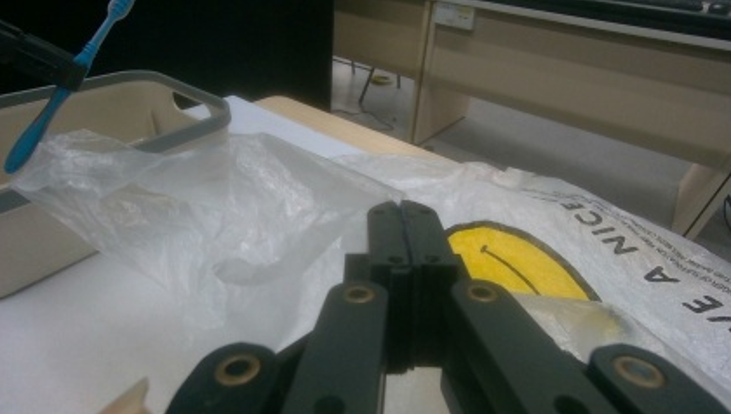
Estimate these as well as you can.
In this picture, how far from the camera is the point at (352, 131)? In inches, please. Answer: 24.3 in
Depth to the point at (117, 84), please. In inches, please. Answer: 18.0 in
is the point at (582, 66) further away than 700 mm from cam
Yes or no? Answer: yes
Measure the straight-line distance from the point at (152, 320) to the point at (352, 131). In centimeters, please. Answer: 41.7 cm
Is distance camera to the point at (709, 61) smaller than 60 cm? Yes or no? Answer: no
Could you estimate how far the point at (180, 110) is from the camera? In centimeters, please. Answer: 46.6 cm
